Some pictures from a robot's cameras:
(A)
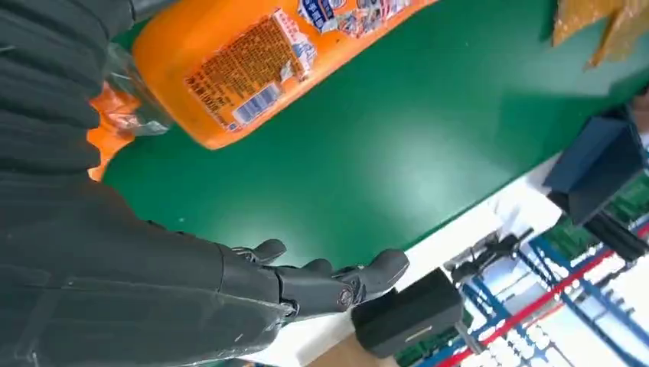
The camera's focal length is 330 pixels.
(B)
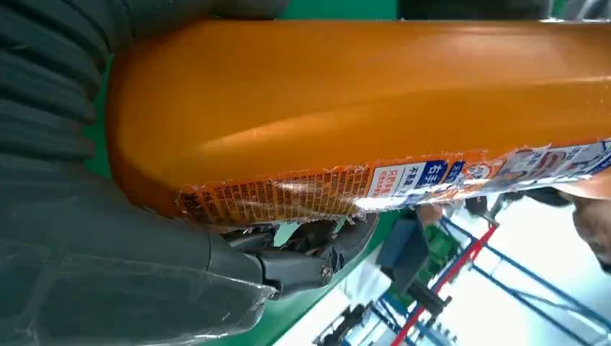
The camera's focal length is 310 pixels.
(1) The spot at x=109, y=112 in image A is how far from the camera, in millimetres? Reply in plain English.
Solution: Seen from the camera, the spot at x=109, y=112 in image A lies at a depth of 199 mm.
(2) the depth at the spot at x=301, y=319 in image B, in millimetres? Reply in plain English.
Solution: From the lens, the spot at x=301, y=319 in image B is about 770 mm away.
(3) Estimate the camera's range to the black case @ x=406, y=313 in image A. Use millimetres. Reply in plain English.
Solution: Along the camera's viewing axis, the black case @ x=406, y=313 in image A is 748 mm out.
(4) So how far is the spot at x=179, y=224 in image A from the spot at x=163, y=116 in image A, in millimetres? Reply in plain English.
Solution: Between the spot at x=179, y=224 in image A and the spot at x=163, y=116 in image A, the distance is 164 mm.
